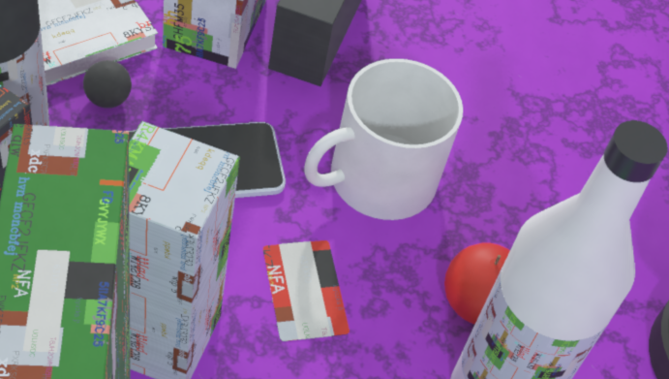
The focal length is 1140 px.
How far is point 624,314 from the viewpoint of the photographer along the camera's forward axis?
913 millimetres

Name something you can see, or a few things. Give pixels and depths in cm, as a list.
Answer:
- card (305, 291): 88.3 cm
- mug (399, 117): 96.7 cm
- box (176, 249): 68.2 cm
- ball (106, 83): 93.5 cm

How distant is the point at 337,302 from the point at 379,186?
0.322ft

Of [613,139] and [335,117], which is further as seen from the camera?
[335,117]

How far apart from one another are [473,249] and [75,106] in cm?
35.7

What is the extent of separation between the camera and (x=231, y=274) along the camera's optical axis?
2.900ft

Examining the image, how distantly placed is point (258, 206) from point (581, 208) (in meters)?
0.34

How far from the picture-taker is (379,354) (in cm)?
86.0

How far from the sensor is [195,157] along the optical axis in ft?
2.30

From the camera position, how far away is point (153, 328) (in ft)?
2.51

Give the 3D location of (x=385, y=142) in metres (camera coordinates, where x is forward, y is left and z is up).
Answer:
(0.861, -0.039, 0.036)

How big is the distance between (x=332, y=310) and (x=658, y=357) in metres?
0.25

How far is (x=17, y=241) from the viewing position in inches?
21.27

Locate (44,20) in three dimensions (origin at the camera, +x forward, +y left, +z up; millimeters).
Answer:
(987, 251, 145)

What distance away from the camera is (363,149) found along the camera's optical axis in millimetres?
881

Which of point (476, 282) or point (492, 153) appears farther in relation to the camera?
point (492, 153)

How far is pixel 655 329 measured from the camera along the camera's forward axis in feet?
2.91

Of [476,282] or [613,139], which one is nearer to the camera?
[613,139]
